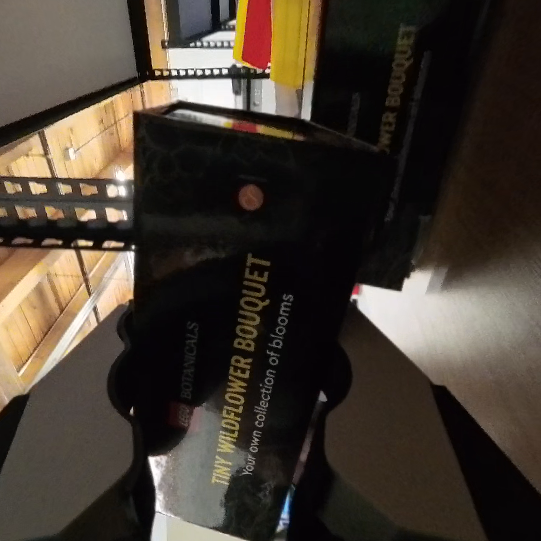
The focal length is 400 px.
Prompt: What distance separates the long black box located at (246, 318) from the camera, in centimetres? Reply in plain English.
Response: The long black box located at (246, 318) sits 10.2cm from the camera.

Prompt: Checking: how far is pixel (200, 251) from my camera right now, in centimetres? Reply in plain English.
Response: The image puts pixel (200, 251) at a depth of 9.7cm.

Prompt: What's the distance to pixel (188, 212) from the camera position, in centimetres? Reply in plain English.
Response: Pixel (188, 212) has a depth from the camera of 9.4cm.

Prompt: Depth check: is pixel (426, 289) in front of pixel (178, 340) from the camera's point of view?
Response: no

